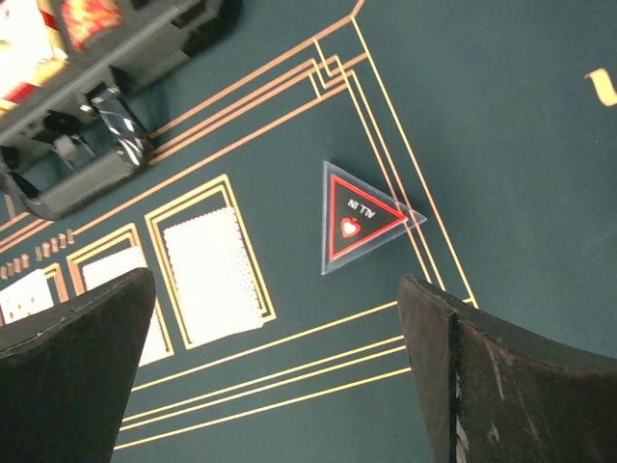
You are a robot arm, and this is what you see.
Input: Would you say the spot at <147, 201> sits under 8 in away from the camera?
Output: No.
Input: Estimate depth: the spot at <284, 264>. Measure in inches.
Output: 11 in.
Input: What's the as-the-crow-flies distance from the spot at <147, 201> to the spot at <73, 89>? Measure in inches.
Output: 4 in.
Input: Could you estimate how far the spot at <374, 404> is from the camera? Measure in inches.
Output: 10 in.
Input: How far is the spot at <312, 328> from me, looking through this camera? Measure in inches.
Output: 11 in.
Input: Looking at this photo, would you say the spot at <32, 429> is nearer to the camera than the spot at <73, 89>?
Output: Yes.
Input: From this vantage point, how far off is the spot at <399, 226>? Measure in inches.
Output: 10 in.
